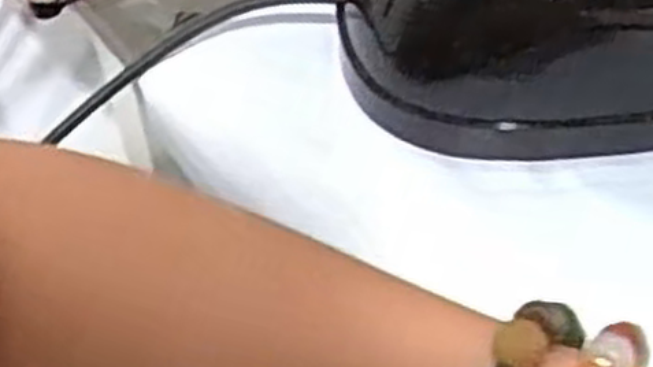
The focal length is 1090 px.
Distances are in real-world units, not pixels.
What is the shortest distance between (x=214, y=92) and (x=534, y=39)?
0.149 meters

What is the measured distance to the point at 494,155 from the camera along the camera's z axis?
0.454 meters

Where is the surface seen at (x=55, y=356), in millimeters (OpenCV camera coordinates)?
(-75, 47, 312)

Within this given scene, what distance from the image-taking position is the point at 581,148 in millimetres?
447

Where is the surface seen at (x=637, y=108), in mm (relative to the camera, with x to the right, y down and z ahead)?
(125, -30, 433)

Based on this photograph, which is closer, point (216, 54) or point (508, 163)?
point (508, 163)

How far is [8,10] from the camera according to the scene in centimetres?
66.3

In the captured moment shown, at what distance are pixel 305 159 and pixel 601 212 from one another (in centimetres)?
13.0

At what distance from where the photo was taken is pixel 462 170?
18.06 inches

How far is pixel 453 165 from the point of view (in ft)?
1.512

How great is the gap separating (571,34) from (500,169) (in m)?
0.064

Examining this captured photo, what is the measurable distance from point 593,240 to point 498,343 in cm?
18.3

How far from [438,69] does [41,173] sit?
0.213 m

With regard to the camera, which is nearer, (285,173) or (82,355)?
(82,355)

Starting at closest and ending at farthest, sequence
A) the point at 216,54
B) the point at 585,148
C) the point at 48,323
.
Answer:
the point at 48,323 < the point at 585,148 < the point at 216,54

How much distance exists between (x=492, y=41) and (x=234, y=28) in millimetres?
127

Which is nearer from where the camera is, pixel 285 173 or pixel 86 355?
pixel 86 355

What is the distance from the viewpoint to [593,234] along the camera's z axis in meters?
0.447

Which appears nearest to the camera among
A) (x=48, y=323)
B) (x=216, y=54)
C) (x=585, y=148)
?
(x=48, y=323)

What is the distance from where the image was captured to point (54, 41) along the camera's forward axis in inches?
26.72

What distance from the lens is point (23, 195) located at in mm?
320

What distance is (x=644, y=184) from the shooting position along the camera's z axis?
443 mm

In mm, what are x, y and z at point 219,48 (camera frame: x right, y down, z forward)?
(-50, -63, 513)
